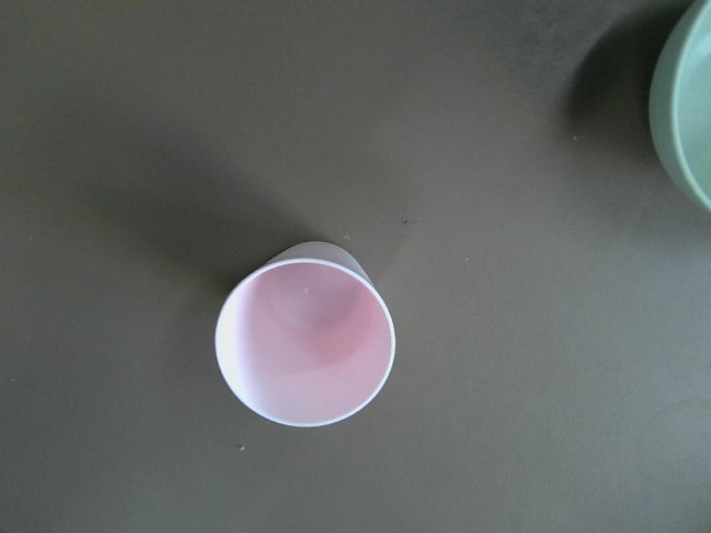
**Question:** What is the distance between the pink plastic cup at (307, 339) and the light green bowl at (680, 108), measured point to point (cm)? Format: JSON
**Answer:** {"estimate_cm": 23.6}

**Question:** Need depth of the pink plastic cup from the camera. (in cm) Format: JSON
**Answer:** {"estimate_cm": 29.4}

